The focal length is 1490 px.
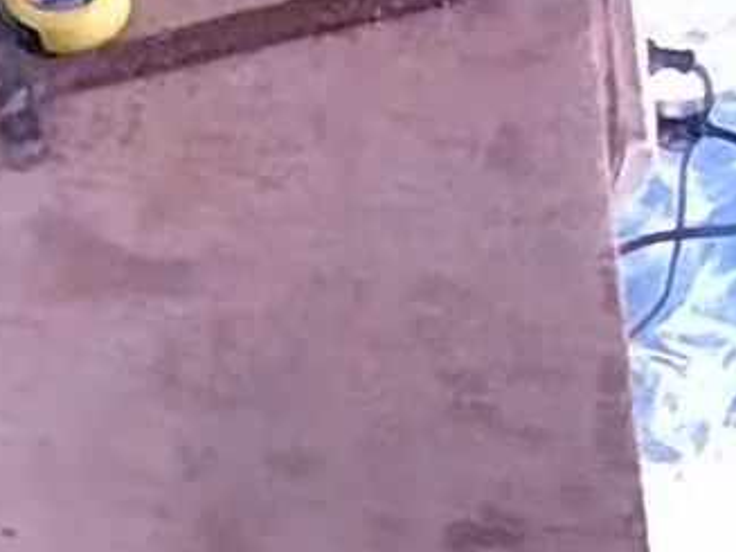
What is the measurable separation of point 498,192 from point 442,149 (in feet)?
0.126

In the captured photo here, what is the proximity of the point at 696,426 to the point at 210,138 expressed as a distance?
34.29 inches

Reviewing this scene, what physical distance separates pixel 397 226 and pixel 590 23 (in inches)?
6.56

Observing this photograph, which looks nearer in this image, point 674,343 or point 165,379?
point 165,379

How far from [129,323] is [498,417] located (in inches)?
7.55

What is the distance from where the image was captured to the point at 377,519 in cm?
71.2

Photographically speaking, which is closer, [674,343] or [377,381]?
[377,381]

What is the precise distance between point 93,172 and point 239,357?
0.422 ft

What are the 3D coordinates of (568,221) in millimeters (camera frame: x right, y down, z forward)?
(106, -29, 784)

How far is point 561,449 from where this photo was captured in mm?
721

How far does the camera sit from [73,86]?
31.20 inches

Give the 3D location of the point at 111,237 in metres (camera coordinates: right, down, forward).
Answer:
(-0.132, -0.020, 0.771)

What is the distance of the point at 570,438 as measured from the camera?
0.723 m

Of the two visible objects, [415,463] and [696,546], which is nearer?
[415,463]

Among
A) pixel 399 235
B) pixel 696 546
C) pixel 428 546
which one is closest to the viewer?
pixel 428 546

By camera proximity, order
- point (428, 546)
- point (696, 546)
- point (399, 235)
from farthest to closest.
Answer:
point (696, 546) → point (399, 235) → point (428, 546)

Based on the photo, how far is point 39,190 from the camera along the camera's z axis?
778 millimetres

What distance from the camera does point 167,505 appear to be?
0.713 metres

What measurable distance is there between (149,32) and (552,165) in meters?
0.231

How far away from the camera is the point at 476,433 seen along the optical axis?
2.384 ft

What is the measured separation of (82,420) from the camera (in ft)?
2.413

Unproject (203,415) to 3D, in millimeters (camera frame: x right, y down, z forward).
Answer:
(-81, 69, 736)

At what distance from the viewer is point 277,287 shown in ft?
2.494
